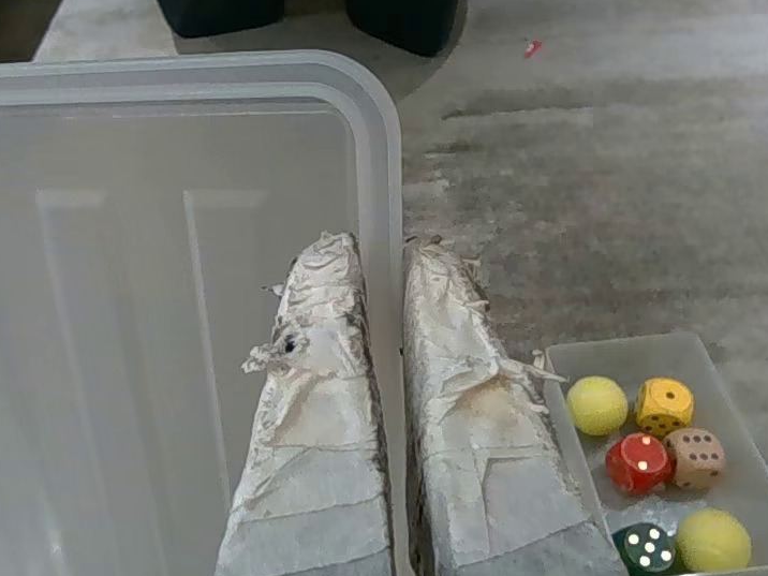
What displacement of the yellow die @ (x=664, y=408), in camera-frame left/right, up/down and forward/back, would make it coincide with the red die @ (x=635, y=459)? left 1.9 inches / down 1.9 inches / back 1.4 inches
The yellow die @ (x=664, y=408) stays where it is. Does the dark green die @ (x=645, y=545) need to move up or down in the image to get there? up
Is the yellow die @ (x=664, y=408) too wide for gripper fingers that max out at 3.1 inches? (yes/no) no
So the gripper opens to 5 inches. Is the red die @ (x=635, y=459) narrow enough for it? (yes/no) yes
